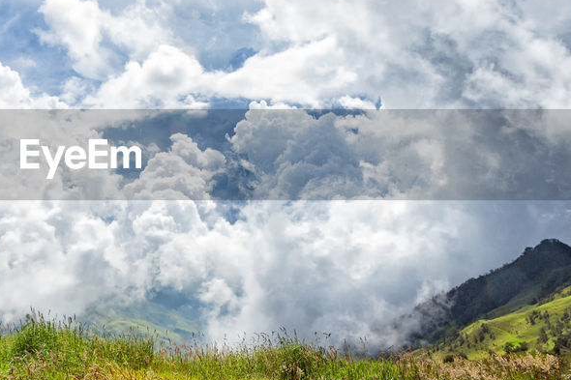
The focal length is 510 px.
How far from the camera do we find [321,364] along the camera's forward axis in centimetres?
1369

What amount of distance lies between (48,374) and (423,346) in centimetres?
1138

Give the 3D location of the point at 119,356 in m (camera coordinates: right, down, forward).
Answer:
(-4.55, 4.43, 13.14)

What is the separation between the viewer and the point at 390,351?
14.5 m

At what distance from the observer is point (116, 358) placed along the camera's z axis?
13.0m

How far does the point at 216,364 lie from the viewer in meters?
13.9

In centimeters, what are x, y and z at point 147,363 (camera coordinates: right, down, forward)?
(-388, 467, 1352)

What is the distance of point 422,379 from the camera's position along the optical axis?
12.9 metres

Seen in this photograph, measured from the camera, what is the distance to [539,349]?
14015mm

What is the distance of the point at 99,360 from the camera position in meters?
11.8

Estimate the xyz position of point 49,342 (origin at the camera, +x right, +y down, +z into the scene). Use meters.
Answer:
(-6.06, 3.91, 12.13)

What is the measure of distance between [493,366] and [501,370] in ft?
0.88

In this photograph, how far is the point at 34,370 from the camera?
7.03m

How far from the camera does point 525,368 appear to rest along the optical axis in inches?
512
